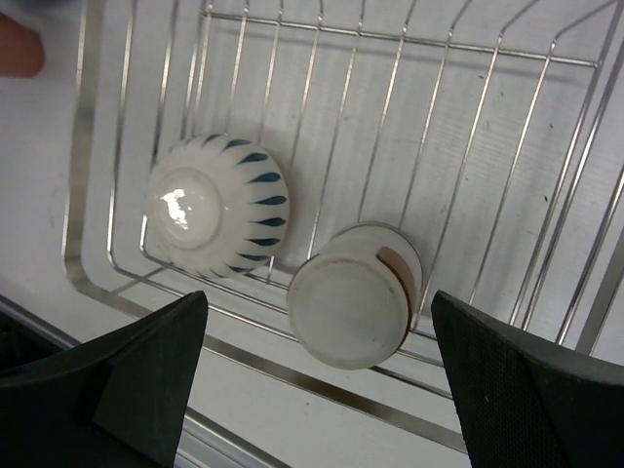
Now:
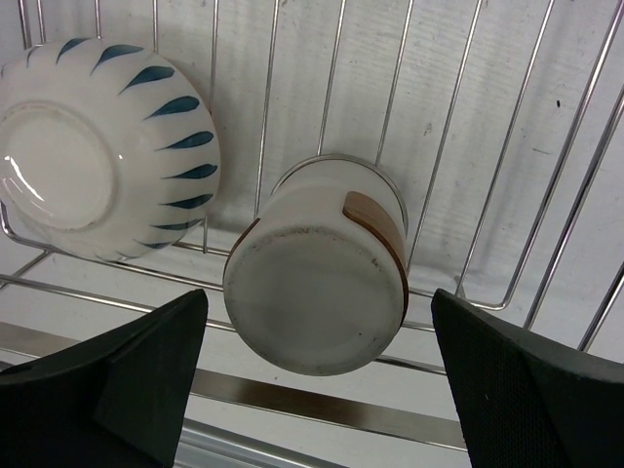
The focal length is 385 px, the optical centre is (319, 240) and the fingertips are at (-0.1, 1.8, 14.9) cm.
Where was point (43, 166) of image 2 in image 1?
[180, 206]
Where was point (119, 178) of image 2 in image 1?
[222, 219]
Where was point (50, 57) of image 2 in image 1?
[198, 144]
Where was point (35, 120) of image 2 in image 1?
[183, 179]
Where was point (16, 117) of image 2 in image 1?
[173, 176]
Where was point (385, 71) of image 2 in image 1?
[411, 166]
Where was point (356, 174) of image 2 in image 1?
[389, 236]
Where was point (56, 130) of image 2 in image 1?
[193, 186]
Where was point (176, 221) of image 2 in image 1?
[252, 253]
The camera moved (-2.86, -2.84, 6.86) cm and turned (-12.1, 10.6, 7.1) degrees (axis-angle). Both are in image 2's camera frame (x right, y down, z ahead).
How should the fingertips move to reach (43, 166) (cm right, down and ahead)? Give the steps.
Same point in image 1: (180, 206)
Lens distortion: small, but the point shifts too little to triangulate reliably
Estimated depth ≈ 16.1 cm
Right of the camera ≈ -11.7 cm
Down from the camera ≈ -3.1 cm
From the fingertips = (right, down, depth) − fingertips = (-11.7, -3.1, 16.1) − (-0.1, 1.8, 14.9) = (-11.6, -4.9, 1.2) cm
Between the fingers? no
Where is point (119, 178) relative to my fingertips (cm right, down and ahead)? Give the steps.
Same point in image 1: (222, 219)
Lens distortion: small
Without the rotation = (222, 219) rotated by (12.1, -10.6, -7.1) degrees = (129, 149)
Parallax in y = 149 − 178 = -29 px
Pixels from centre = 149 − 240 = -91 px
Depth = (focal length × move down − pixels from centre × move ahead) ÷ parallax = (385 × (-2.84) − (-91) × 6.86) ÷ (-29) = (-1093.4 − (-624.26)) ÷ (-29) = -469.14 ÷ (-29) = 16.2 cm
Right of the camera = (x − centre x) × depth ÷ focal length = (119 − 319) × 16.2 ÷ 385 = -8.4 cm
Down from the camera = (y − centre y) × depth ÷ focal length = (178 − 240) × 16.2 ÷ 385 = -2.6 cm
From the fingertips = (right, down, depth) − fingertips = (-8.4, -2.6, 16.2) − (-0.1, 1.8, 14.9) = (-8.3, -4.4, 1.3) cm
Between the fingers? no
